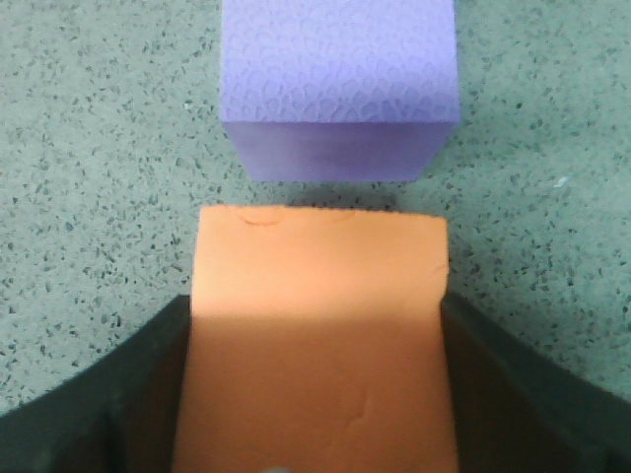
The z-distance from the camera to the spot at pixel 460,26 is 0.194 m.
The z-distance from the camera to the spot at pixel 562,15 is 0.194 m.
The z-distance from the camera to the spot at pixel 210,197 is 0.182 m.
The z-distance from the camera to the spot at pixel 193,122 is 0.188 m.
